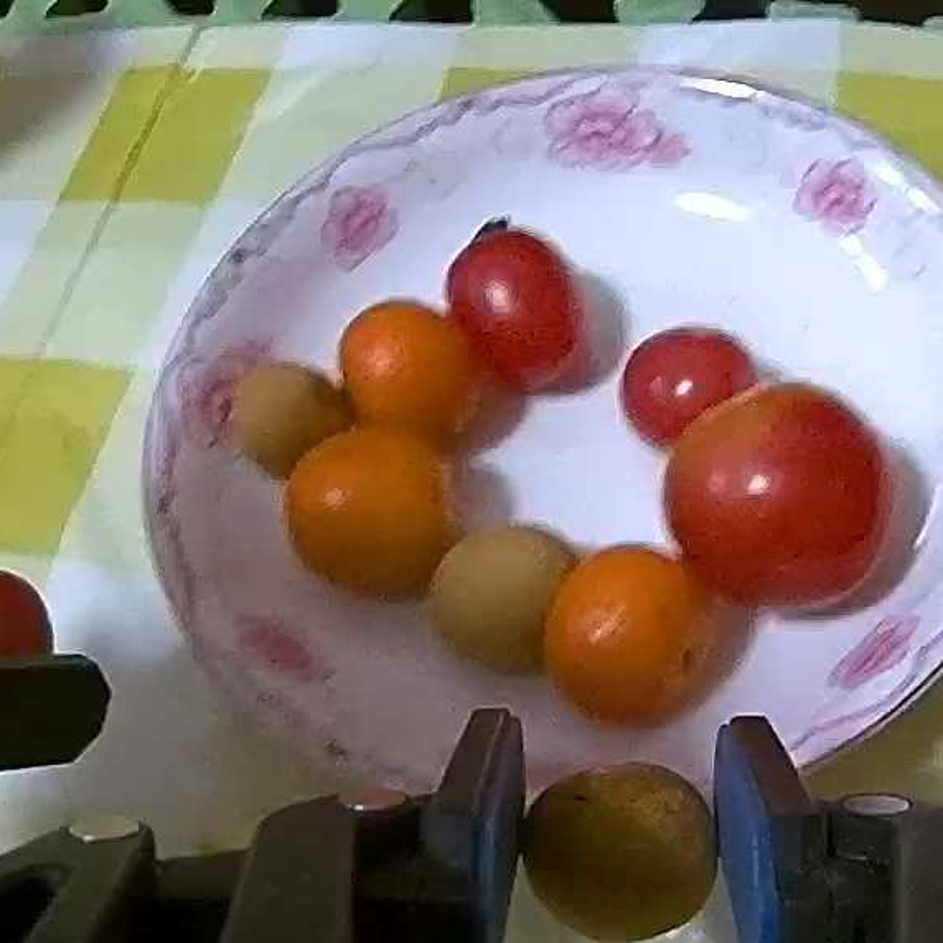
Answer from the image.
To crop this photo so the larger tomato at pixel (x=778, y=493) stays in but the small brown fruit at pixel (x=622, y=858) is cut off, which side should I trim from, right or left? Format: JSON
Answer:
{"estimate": "left"}
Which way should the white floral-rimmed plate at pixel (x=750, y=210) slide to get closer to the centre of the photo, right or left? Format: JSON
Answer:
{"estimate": "left"}
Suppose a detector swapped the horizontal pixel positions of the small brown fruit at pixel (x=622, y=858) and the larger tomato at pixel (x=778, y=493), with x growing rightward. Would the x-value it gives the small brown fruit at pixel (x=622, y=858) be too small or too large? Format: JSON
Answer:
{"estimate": "too large"}
